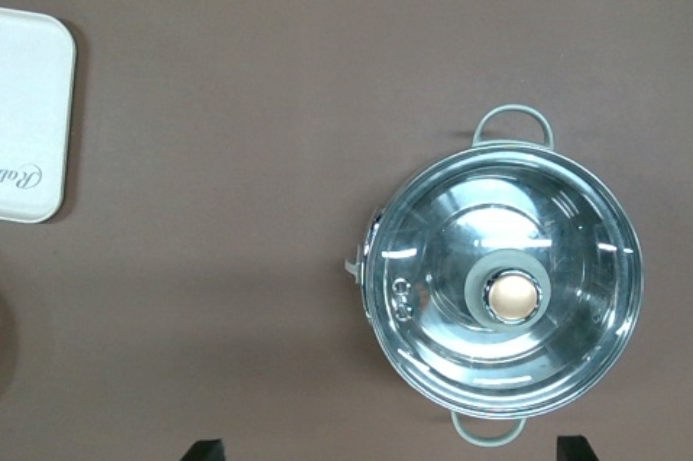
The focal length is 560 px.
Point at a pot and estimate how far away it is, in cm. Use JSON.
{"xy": [507, 281], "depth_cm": 47.3}
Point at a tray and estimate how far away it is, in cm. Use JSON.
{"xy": [13, 111], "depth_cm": 59.1}
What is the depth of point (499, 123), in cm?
59.9
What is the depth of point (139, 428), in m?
0.626
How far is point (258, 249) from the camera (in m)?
0.610
